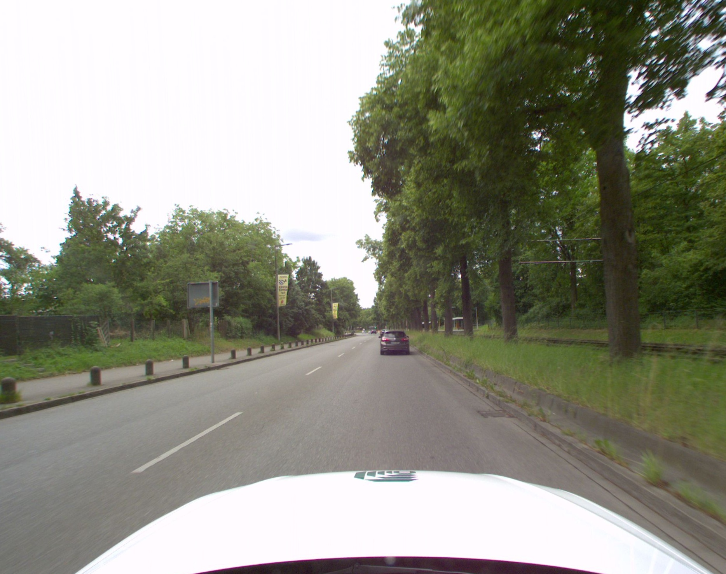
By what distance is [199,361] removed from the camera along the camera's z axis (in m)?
19.1

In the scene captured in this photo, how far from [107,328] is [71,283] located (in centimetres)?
662

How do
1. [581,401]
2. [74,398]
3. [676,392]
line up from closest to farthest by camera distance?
[676,392] < [581,401] < [74,398]

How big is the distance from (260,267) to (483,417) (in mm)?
37051

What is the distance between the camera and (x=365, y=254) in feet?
99.4

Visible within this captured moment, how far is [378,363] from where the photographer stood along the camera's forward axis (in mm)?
16358

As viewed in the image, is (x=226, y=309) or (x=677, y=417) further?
(x=226, y=309)

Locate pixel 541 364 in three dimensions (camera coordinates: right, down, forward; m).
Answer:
(3.72, 1.59, 7.51)

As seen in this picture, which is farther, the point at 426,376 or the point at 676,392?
the point at 426,376

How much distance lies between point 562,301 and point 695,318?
59.0 ft

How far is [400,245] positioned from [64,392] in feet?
38.4

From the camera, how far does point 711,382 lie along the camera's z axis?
15.3ft

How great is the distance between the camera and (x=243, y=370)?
15594mm

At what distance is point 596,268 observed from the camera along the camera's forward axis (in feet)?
102

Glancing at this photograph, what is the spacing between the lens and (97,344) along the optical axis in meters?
17.6

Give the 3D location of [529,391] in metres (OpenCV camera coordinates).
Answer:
(3.08, 1.89, 6.65)

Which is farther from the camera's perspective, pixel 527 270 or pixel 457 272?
pixel 527 270

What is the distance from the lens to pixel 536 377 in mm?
6849

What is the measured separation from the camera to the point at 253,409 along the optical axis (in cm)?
726

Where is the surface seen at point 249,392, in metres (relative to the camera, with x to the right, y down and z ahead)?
(-2.79, 2.59, 9.27)

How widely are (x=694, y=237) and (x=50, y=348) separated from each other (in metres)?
36.5

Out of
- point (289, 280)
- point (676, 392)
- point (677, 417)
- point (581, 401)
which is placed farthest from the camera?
point (289, 280)

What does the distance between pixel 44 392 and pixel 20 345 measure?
19.5 feet
